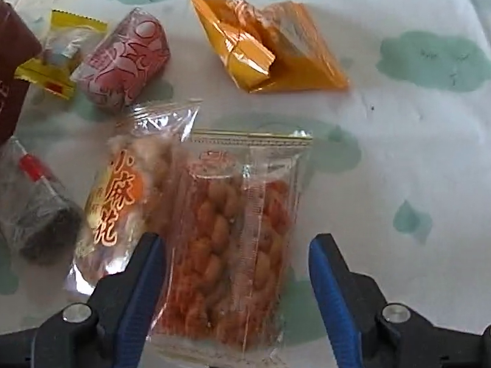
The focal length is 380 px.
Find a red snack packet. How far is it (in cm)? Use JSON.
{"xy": [132, 55], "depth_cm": 17.7}
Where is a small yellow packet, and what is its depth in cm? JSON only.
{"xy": [75, 36], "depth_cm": 21.0}
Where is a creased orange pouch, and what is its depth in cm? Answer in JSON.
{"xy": [271, 50], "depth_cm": 16.9}
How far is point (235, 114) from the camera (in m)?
0.184
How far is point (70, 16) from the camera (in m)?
0.220
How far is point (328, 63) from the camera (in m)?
0.177
